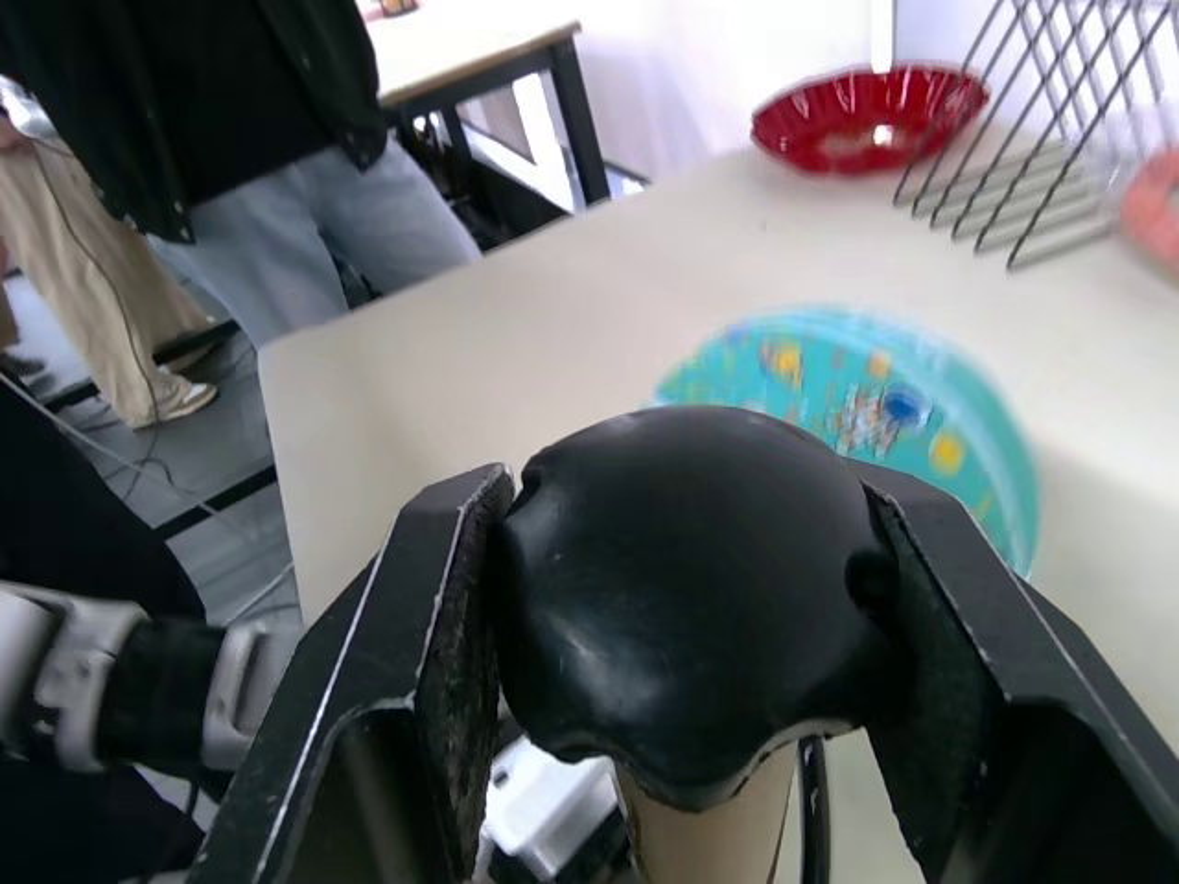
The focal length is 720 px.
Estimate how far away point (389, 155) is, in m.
1.085
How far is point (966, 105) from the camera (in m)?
0.664
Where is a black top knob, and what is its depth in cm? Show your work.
Pixel: (689, 557)
Edges: (502, 678), (871, 524)
Size in pixels = √((871 - 502)² + (678 - 524)²) = 400 px
Real size ≈ 4.2 cm
Distance = focal length · real size / size in pixels = 720 · 4.2 / 400 = 7.6 cm
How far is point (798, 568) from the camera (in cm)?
6.9
